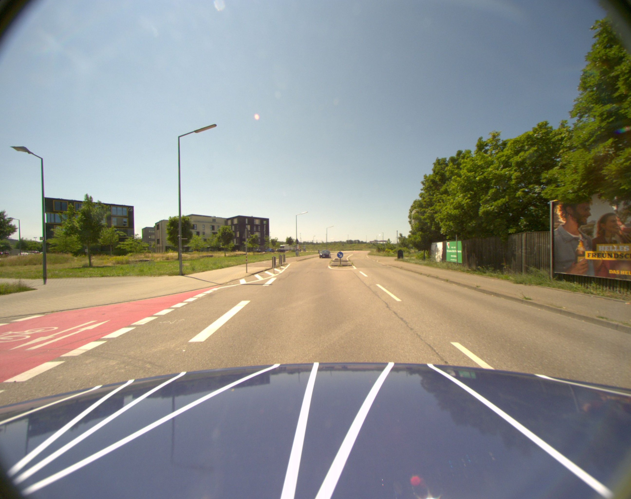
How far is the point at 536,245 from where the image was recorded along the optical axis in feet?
29.0

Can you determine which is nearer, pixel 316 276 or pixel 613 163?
pixel 613 163

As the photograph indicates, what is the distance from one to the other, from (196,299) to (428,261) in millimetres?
18249

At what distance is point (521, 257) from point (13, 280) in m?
27.3

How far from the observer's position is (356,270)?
16.1m

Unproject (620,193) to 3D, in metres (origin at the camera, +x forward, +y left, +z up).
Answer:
(5.27, -7.22, 1.38)

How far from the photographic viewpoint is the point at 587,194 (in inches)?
260

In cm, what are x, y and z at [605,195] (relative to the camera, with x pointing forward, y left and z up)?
(539, -702, 137)

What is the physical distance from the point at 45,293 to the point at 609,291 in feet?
66.4

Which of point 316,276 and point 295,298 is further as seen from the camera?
point 316,276

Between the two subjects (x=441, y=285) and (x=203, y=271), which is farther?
(x=203, y=271)

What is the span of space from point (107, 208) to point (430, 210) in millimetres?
31393

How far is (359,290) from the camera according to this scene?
864 cm

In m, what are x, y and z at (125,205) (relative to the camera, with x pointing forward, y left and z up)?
(70.36, 60.87, 14.79)

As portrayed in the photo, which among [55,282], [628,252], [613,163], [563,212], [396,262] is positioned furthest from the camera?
[396,262]

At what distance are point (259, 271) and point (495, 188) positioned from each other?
14.7 m

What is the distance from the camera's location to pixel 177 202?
13.1m

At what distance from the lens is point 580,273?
7.24 metres

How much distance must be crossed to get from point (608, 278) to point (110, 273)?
987 inches

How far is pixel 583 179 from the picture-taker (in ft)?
19.7

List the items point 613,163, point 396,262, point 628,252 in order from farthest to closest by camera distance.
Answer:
point 396,262 > point 628,252 > point 613,163

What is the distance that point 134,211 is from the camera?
71718mm

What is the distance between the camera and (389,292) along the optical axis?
8290mm
